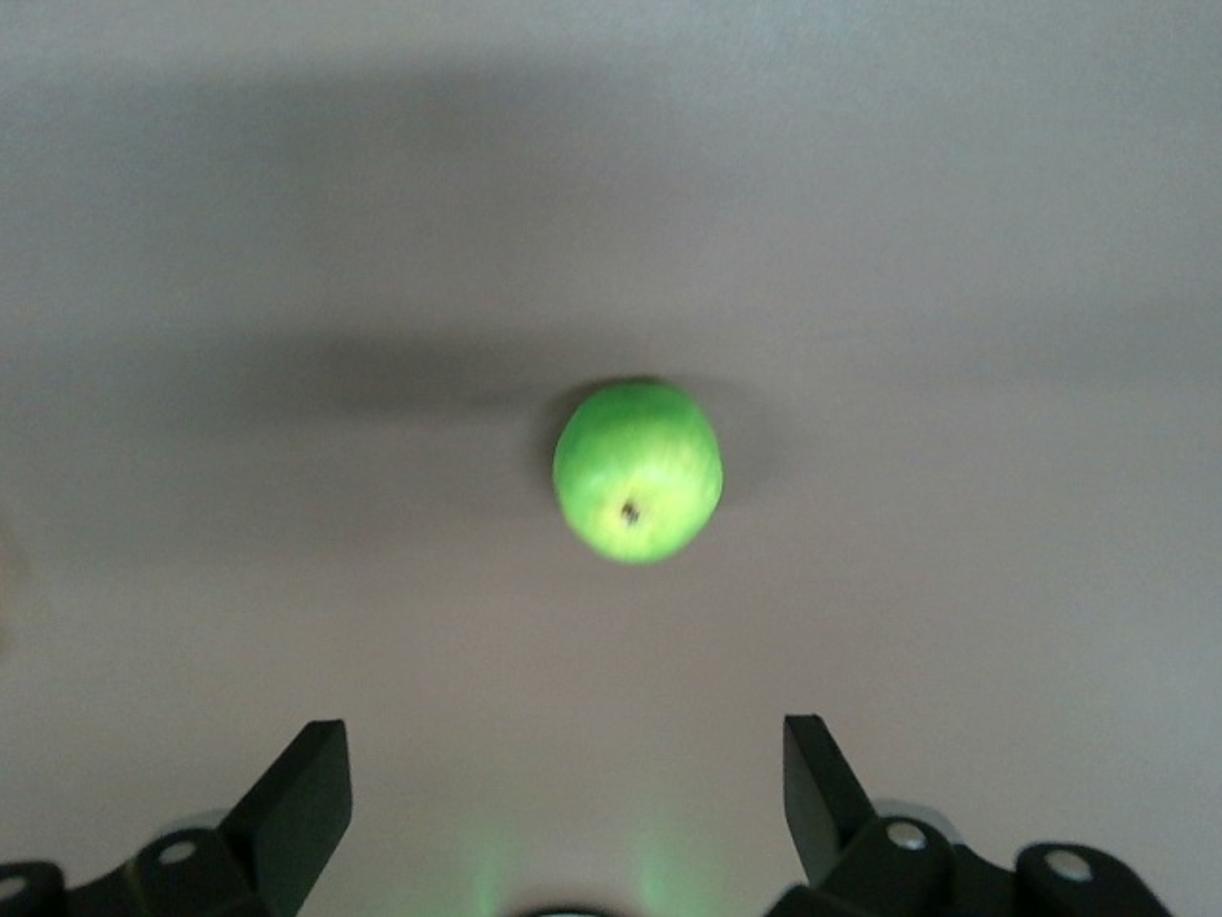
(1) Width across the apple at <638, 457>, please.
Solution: 8.2 cm
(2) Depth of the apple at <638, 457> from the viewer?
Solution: 32.1 cm
